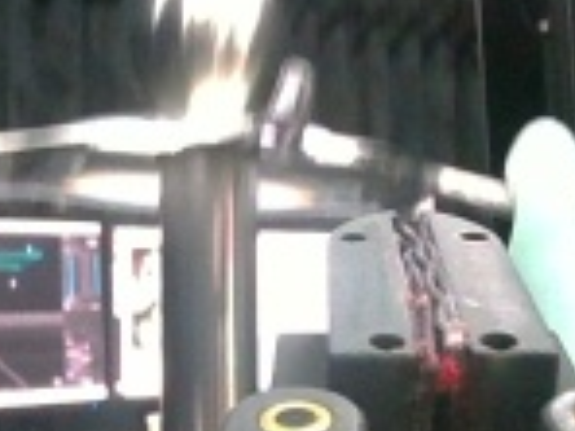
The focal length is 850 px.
Depth of the point at (464, 149) from the viewer (centimeters)? Roughly is fine. Don't use digits.
two hundred sixty centimetres
Depth of the point at (9, 99) from the viewer (centimeters)? Roughly is fine. Don't use digits.
two hundred centimetres
Depth of the point at (545, 5) from the viewer (centimeters)? Roughly is fine. Don't use digits.
one hundred fifty-seven centimetres
Depth of the point at (231, 401) from the viewer (centimeters)? Roughly is fine. Don't use digits.
fifteen centimetres
Depth of the point at (200, 40) from the viewer (centimeters)? Roughly is fine. Don't use digits.
sixteen centimetres
Depth of the point at (491, 17) from the viewer (centimeters)? Roughly is fine. Don't use digits.
one hundred fifty-seven centimetres
